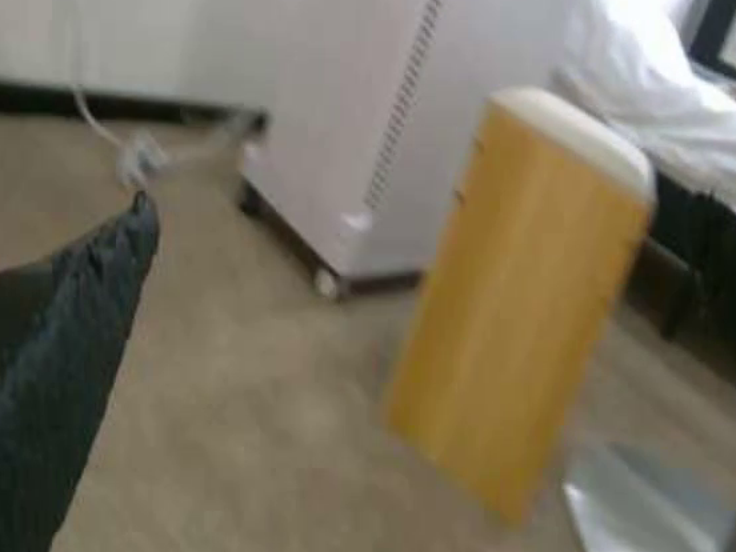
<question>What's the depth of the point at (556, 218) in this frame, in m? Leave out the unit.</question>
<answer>0.800</answer>
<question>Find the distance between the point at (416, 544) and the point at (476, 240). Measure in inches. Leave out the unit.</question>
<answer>11.6</answer>
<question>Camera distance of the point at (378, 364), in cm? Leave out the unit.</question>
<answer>106.2</answer>
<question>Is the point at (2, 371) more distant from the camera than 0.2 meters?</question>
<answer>nope</answer>
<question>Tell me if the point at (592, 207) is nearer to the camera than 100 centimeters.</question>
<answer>yep</answer>
